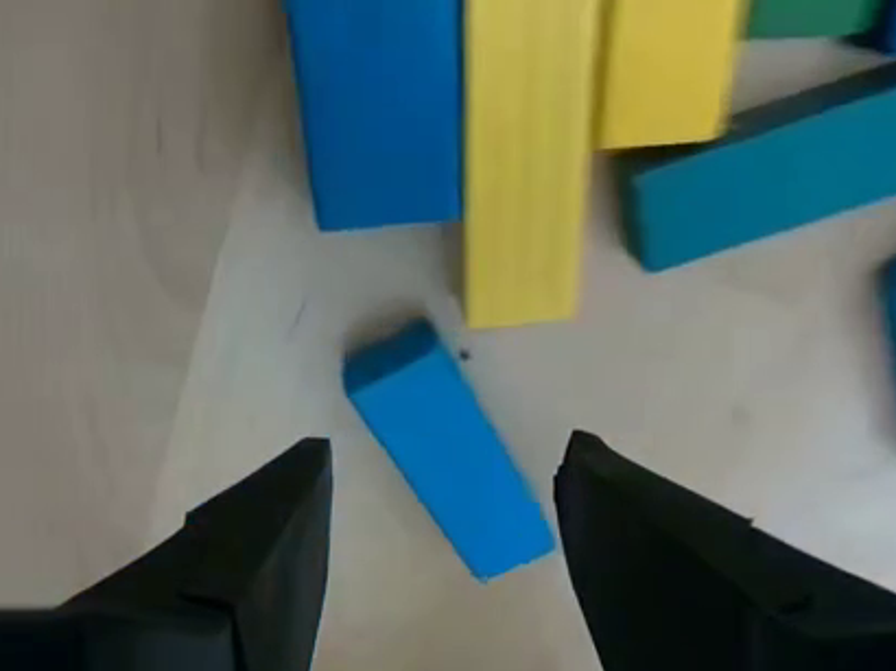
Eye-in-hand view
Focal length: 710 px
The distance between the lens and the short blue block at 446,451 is 169 millimetres.
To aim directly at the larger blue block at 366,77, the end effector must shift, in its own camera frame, up.
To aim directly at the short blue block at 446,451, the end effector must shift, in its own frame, down.
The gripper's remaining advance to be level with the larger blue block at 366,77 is 39 millimetres.
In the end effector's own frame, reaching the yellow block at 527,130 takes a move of 16 millimetres right, 46 millimetres up and 42 millimetres forward.
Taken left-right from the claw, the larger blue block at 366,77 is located 14 millimetres left.
